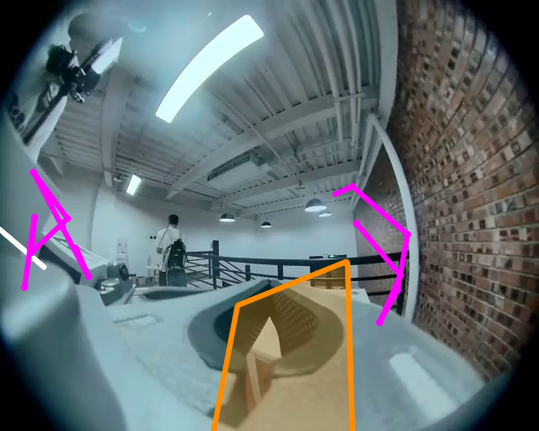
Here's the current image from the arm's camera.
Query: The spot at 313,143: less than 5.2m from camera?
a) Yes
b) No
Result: a
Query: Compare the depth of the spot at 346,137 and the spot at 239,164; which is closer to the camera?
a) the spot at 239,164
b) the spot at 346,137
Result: b
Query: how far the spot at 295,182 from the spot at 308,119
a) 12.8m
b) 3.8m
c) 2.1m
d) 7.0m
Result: c
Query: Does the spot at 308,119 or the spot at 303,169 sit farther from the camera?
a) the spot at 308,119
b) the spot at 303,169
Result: b
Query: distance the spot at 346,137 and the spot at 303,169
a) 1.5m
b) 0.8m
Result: a
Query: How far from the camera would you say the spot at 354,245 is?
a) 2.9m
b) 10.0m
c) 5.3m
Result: c
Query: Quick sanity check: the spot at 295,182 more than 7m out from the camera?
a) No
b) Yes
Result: a
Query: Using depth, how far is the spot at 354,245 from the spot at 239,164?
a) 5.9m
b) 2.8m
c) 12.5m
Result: a
